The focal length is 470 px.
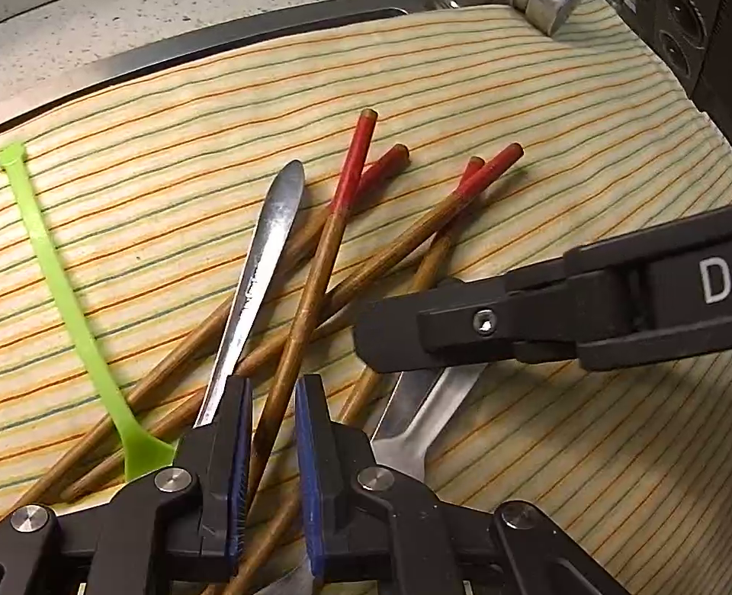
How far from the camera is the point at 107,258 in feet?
0.48

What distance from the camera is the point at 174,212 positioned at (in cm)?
15.9

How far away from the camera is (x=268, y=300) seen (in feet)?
0.51

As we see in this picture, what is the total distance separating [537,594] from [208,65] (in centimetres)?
21.6

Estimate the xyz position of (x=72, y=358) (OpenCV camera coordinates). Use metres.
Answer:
(-0.095, 0.022, 0.132)

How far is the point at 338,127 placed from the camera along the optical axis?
191 mm

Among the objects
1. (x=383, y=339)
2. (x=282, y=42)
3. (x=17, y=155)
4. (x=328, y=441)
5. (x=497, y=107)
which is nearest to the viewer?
(x=328, y=441)

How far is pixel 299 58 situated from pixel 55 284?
5.83 inches

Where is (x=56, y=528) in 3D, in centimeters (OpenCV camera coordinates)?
(-4.9, 4.1, 5.9)

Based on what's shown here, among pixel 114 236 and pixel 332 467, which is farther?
pixel 114 236

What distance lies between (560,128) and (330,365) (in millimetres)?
179

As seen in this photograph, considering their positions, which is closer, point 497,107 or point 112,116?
point 112,116

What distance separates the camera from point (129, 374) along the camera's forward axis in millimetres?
136

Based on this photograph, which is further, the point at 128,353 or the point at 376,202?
the point at 376,202

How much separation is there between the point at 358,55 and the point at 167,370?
6.76 inches

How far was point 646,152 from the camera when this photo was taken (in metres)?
0.24

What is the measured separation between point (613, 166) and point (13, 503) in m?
0.31

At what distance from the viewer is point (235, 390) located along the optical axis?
0.361 ft

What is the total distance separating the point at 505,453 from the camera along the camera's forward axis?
0.524ft

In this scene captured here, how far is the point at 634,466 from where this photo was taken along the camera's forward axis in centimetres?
16.8

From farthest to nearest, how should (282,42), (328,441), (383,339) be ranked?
(282,42) > (383,339) > (328,441)

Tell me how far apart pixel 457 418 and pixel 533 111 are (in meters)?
0.16

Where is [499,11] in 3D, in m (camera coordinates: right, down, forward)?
(0.099, -0.186, 0.263)
